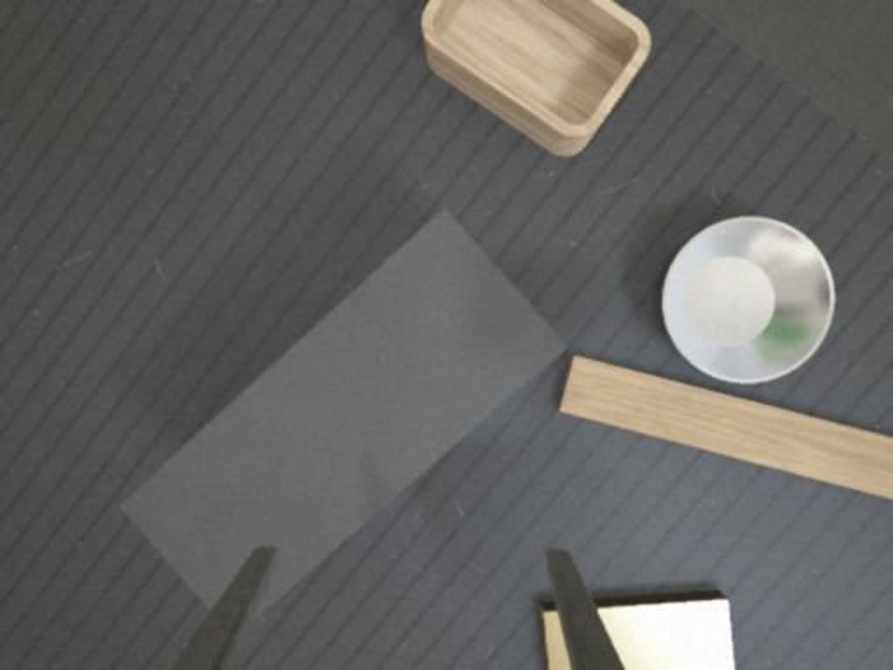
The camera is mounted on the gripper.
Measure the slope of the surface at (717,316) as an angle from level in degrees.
0
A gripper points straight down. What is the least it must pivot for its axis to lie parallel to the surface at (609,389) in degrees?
90
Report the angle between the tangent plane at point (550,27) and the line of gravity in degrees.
90
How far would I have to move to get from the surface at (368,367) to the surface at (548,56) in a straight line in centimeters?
19.7
